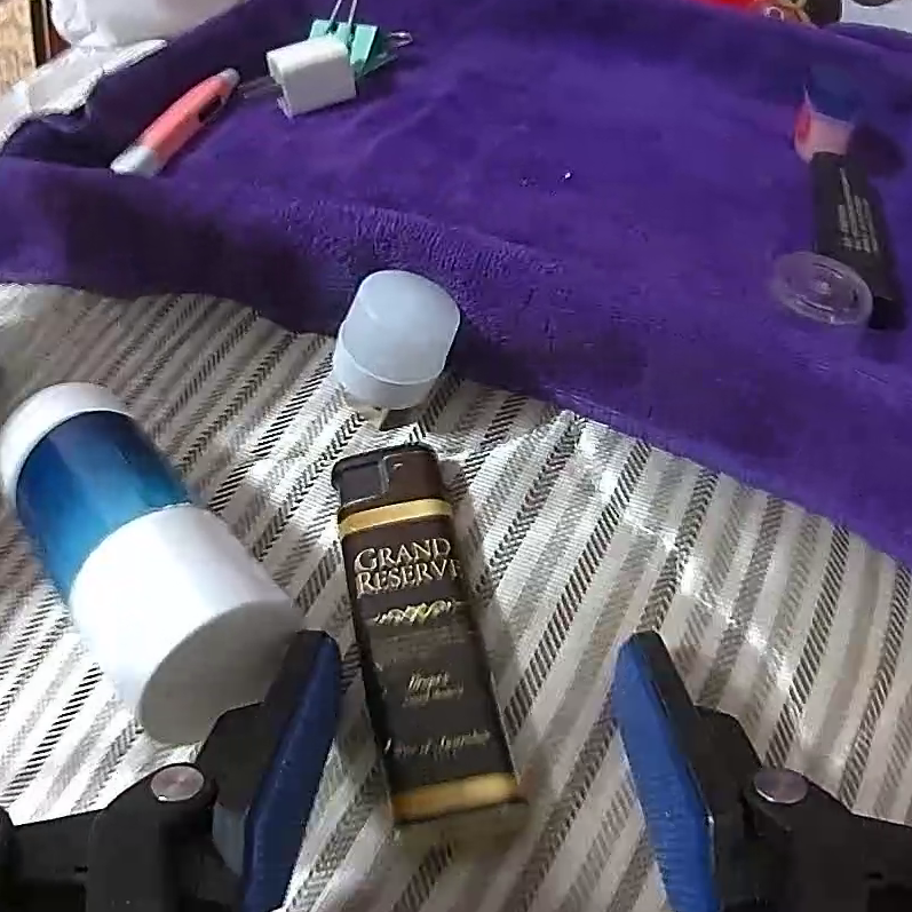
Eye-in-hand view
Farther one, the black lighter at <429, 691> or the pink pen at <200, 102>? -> the pink pen
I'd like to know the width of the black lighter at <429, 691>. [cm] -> 2.1 centimetres
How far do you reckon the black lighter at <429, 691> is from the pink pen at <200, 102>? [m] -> 0.260 metres
